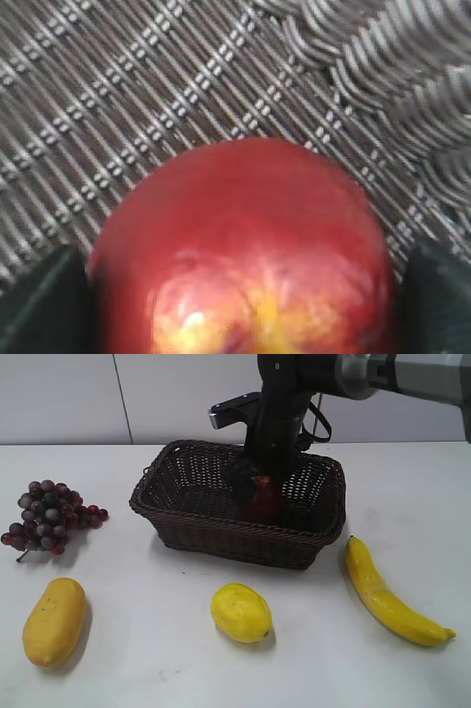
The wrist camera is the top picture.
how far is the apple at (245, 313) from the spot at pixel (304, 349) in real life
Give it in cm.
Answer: 1.2 cm
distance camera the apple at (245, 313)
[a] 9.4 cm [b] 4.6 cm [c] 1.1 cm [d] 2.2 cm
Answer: a
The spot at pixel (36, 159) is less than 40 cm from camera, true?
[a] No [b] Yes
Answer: b
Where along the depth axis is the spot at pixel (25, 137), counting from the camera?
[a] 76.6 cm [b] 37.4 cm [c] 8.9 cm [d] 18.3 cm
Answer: d
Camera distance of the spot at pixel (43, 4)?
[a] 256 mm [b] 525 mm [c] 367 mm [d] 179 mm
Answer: d
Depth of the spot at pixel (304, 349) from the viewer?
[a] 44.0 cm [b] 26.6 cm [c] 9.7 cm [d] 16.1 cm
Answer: c
